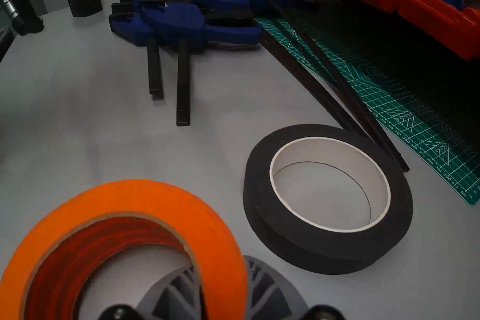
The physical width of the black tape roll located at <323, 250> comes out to 0.10 meters.
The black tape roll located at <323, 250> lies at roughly 0.13 meters from the camera.
